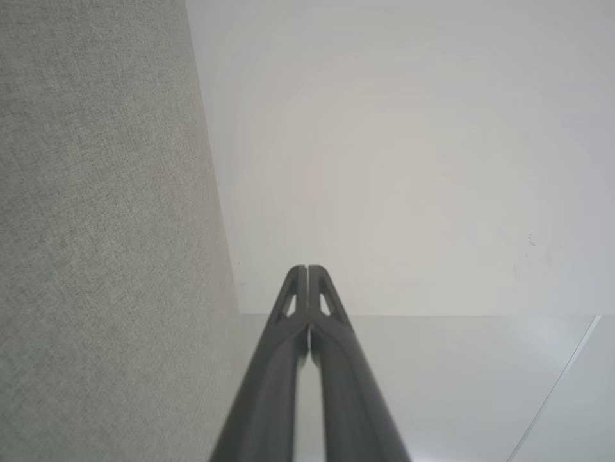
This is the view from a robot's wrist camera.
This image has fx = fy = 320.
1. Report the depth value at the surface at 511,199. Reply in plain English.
About 62.4 cm.
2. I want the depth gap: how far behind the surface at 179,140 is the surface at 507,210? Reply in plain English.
It's 34.7 cm deeper.
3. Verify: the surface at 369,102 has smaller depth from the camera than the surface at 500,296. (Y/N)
Y
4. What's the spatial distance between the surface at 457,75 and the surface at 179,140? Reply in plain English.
My estimate is 47.9 cm.
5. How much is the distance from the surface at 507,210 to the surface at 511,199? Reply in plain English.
Best guess: 2.6 cm.
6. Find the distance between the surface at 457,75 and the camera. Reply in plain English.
The depth is 52.4 cm.
